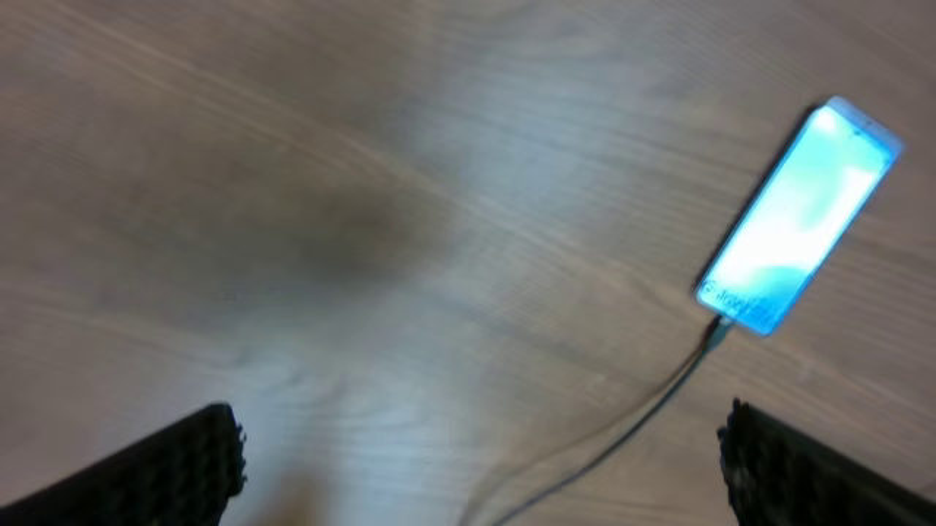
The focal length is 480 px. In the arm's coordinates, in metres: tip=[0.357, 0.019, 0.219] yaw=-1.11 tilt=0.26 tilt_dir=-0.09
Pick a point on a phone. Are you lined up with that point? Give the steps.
Phone: at (843, 152)
Going straight down, the gripper lands at: (421, 234)
Offset right in the image ~ 0.291 m
Offset up in the image ~ 0.055 m
Image right, in the arm's axes = (cos(yaw), sin(yaw)) = (cos(-1.11), sin(-1.11)) = (0.445, -0.896)
Image up, in the arm's axes = (-sin(yaw), cos(yaw)) = (0.896, 0.445)
Move = offset right * image right + offset up * image up = 0.291 * (0.445, -0.896) + 0.055 * (0.896, 0.445) = (0.179, -0.236) m
Goal = tip + move = (0.357, 0.019) + (0.179, -0.236) = (0.536, -0.217) m
Length of the move = sqrt(0.179**2 + (-0.236)**2) = 0.296 m
Lined up (within 0.02 m)? 0.296 >= 0.02, so no
